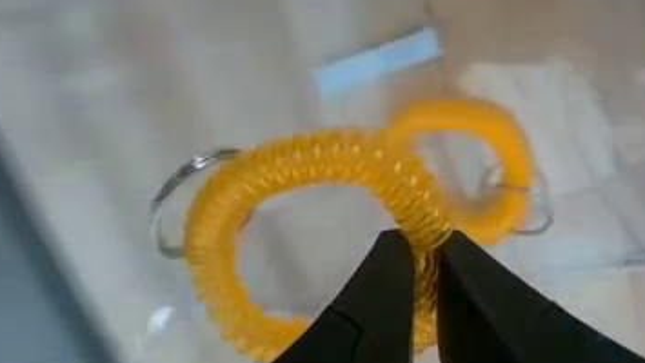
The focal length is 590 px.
(1) How far off is the orange spring keychain at (x=298, y=231) from point (x=478, y=235)?
Solution: 6.9 cm
(2) What is the distance between the camera and point (x=59, y=186)?
Solution: 25.4 cm
(3) What is the distance between the camera and the orange spring keychain at (x=298, y=231)?
Solution: 23.2 cm
(4) If I'm looking through this camera, how far away is point (x=320, y=358)?
Solution: 6.3 cm
(5) What distance is there between point (x=59, y=186) and point (x=320, y=358)?
Solution: 21.9 cm
(6) Need to know the nearer one: point (x=478, y=235) or point (x=475, y=262).
Solution: point (x=475, y=262)
(7) what is distance between point (x=475, y=262) and point (x=400, y=354)
Solution: 2.9 cm
